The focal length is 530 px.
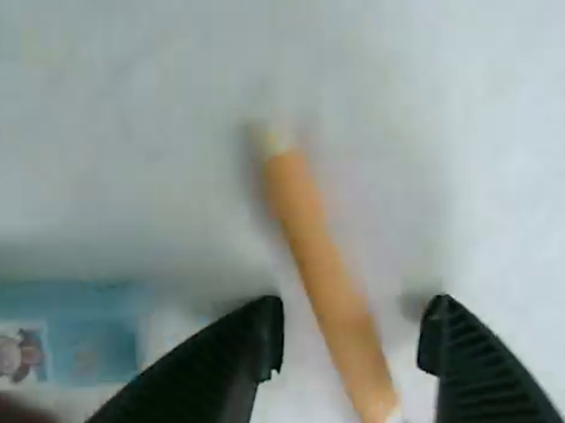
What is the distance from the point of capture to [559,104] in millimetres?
121

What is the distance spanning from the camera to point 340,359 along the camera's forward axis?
138 millimetres

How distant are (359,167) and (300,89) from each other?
23mm

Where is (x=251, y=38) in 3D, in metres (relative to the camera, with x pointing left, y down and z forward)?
(0.006, -0.036, 0.113)

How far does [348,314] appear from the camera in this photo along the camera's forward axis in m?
0.13

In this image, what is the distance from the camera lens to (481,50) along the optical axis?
0.12 metres

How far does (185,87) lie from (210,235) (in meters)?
0.03

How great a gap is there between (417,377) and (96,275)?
8.8 cm

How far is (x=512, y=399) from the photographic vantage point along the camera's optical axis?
9.0 centimetres

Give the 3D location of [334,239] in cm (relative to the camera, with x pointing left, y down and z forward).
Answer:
(-1.3, 0.7, 13.0)

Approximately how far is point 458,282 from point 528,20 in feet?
0.21

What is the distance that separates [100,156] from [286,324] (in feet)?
0.20

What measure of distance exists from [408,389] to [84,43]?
11.8 cm

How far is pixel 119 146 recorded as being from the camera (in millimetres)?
119

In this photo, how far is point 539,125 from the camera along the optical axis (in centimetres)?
12.2

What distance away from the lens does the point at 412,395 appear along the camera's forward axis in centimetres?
14.7

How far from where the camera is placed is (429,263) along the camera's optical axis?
0.13m

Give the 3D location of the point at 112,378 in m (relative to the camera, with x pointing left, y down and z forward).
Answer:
(0.039, 0.038, 0.124)
